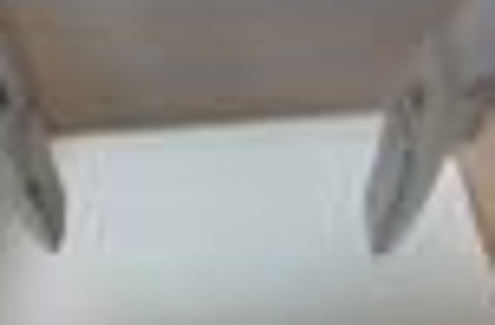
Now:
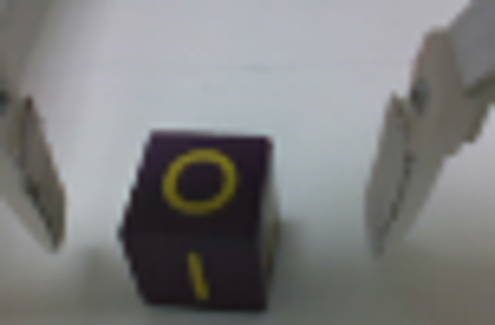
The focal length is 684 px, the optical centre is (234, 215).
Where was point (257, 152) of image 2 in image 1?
out of view
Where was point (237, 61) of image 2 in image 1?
[188, 262]
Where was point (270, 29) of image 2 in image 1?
[219, 222]
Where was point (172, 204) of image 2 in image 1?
out of view
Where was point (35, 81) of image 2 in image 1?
out of view
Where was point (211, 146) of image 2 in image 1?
out of view
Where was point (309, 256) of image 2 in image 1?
out of view
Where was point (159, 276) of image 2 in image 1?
out of view
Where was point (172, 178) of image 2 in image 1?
out of view
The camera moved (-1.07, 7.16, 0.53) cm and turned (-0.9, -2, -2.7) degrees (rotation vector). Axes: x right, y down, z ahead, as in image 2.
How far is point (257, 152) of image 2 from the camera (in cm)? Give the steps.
Match in image 1: out of view, so can't triangulate
Depth by eye ≈ 18.3 cm
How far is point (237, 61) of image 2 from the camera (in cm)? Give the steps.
Match in image 1: (188, 262)
Lens distortion: small
Corrected for the turn = (188, 262) rotated by (0.9, 2, 2.7) degrees = (210, 249)
Shift in y = 249 − 61 = 188 px
Pixels from centre = 249 − 215 = 34 px
Depth = (focal length × move down − pixels from centre × move ahead) / shift = (684 × 7.16 − 34 × 0.53) / 188 = (4897.44 − 18.02) / 188 = 4879.42 / 188 = 26.0 cm
